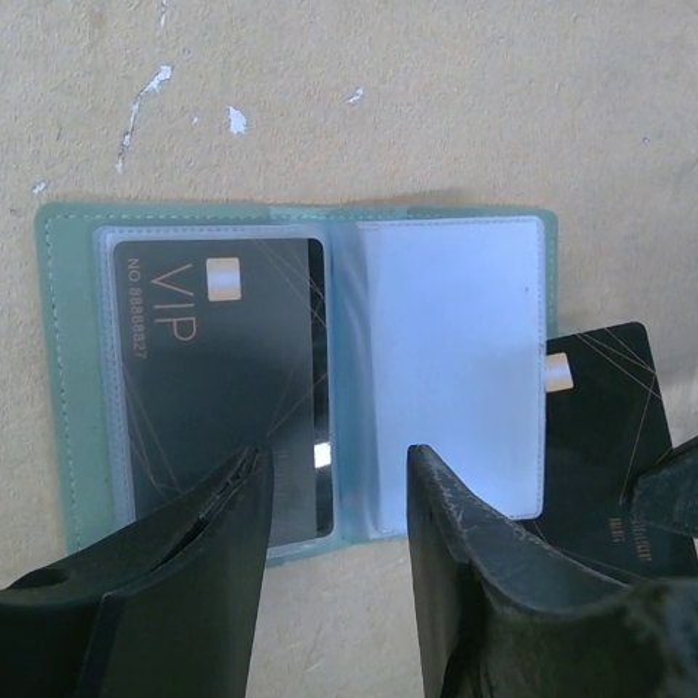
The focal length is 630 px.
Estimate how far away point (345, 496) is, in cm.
18.3
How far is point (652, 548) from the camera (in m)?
0.180
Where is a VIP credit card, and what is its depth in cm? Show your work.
Location: (221, 306)
Endpoints: (124, 395), (326, 388)
Size in pixels = sqrt((326 - 124)^2 + (395 - 388)^2) = 202 px
Physical size ≈ 5.3 cm
Depth = focal length * physical size / size in pixels = 630 * 5.3 / 202 = 16.5 cm
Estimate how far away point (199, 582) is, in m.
0.082
